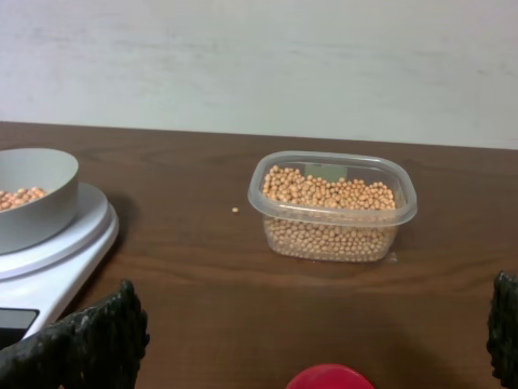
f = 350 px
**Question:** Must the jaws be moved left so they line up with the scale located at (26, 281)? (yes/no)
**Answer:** yes

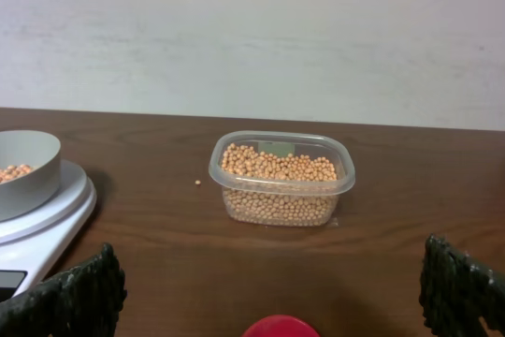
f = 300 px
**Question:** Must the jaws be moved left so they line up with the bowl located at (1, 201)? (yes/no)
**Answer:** yes

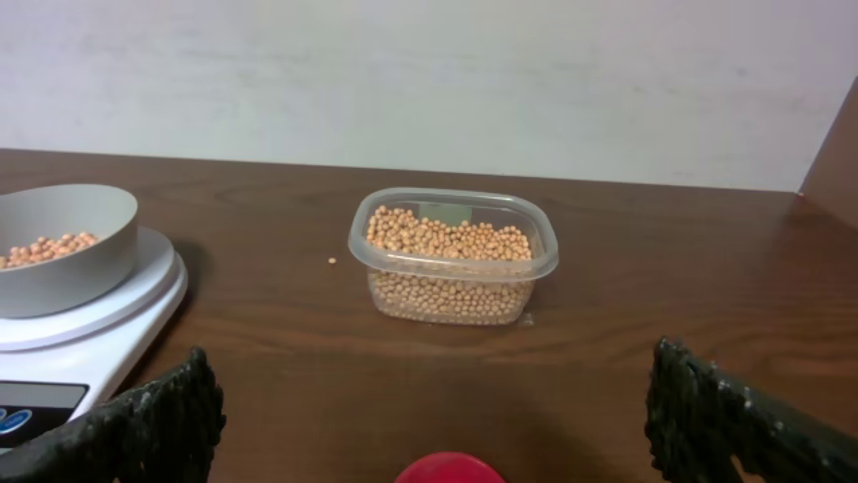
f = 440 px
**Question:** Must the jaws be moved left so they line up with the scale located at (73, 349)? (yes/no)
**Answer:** yes

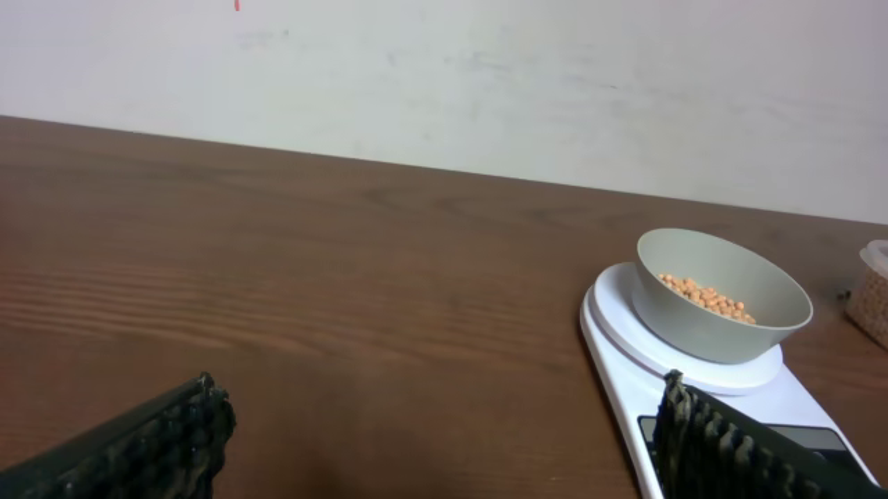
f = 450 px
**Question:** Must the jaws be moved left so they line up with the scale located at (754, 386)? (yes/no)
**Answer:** no

